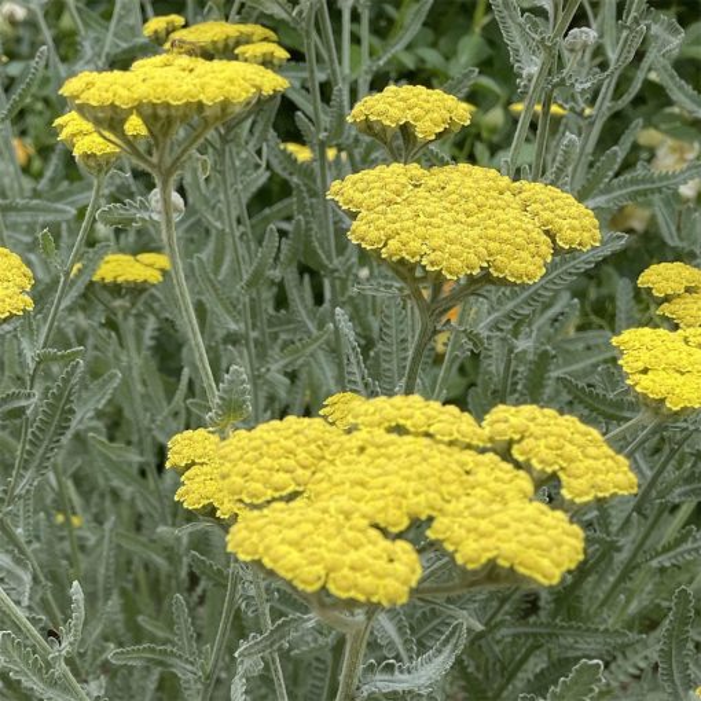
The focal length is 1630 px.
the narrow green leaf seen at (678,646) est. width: 0.9 cm.
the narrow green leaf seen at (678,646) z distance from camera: 48.9 cm.
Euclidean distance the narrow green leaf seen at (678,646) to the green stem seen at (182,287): 18.3 cm.
